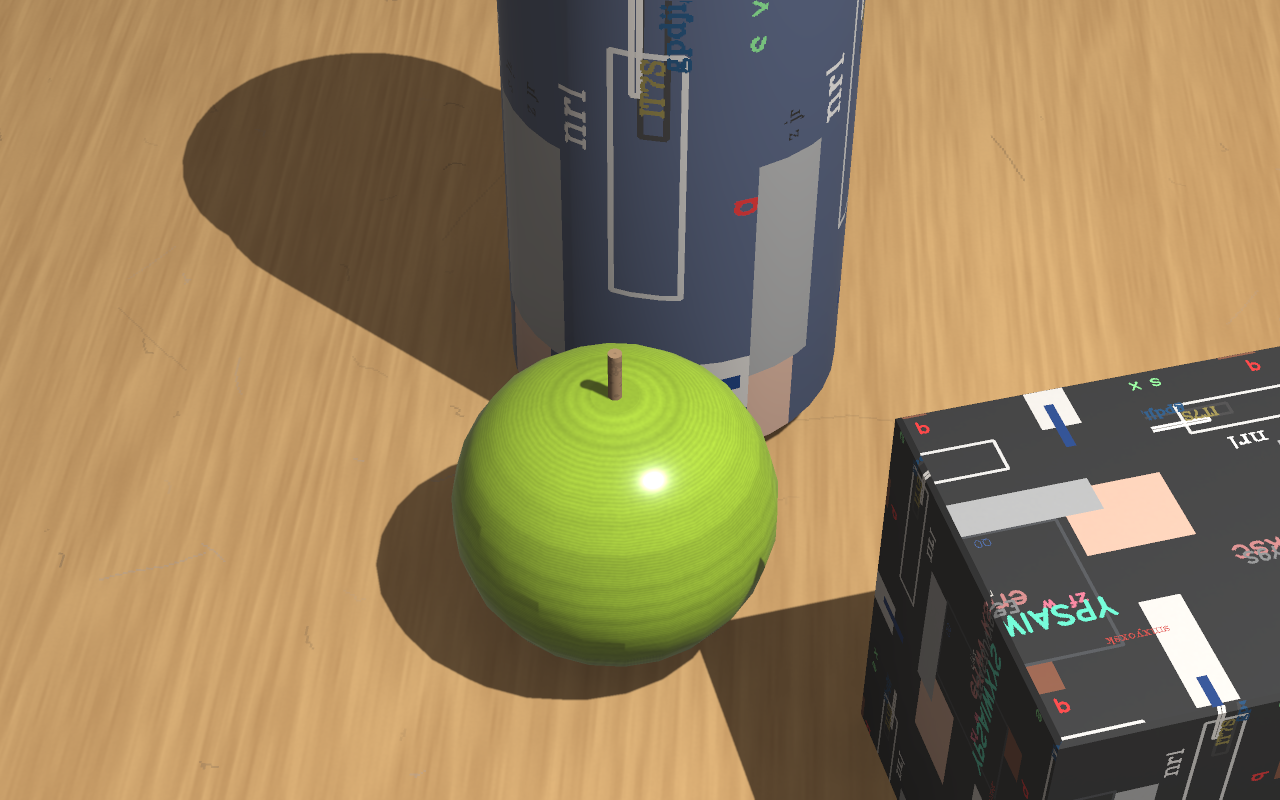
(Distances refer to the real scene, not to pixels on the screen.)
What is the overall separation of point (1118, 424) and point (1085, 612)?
0.04 meters

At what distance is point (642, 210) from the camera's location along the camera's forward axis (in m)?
0.41

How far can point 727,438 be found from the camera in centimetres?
40.1

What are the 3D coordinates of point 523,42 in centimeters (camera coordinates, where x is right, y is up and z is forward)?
(-2.1, 6.4, 40.6)

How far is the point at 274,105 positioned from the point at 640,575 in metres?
0.21

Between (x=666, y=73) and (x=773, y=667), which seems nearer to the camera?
(x=666, y=73)

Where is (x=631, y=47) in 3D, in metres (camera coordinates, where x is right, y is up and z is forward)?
(-0.001, 0.060, 0.390)

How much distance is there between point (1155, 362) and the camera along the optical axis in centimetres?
48.7

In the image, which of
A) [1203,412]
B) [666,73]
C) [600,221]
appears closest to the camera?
[1203,412]

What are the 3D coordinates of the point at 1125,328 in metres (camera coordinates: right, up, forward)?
(0.106, 0.016, 0.495)

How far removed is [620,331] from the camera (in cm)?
43.7

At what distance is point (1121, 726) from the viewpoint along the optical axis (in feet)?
1.05

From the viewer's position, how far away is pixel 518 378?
41.3 centimetres

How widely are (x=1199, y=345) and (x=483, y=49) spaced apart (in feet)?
0.63

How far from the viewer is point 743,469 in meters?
0.40

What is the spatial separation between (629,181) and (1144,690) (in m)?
0.14

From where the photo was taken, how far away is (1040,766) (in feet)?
1.07

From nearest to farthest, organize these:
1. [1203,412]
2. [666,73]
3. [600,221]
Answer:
[1203,412] < [666,73] < [600,221]

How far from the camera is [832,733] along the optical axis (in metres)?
0.42

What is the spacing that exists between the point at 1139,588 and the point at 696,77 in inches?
4.69

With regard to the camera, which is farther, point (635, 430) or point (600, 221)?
point (600, 221)

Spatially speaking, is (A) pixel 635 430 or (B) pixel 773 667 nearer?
(A) pixel 635 430
